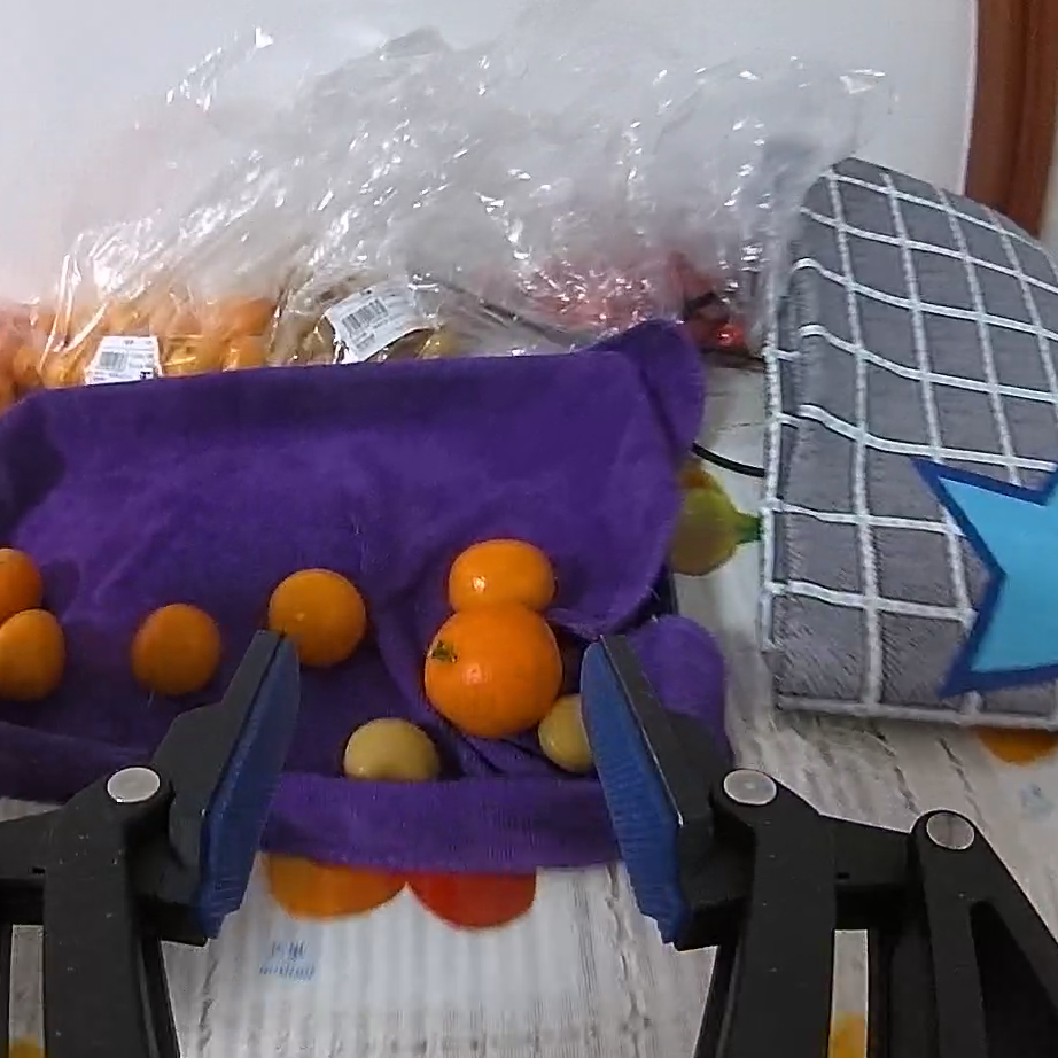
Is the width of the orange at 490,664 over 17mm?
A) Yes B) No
A) Yes
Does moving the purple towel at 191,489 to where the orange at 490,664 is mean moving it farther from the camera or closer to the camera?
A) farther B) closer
B) closer
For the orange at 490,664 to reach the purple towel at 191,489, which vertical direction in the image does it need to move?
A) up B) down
A) up
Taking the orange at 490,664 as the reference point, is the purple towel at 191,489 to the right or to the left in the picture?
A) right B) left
B) left
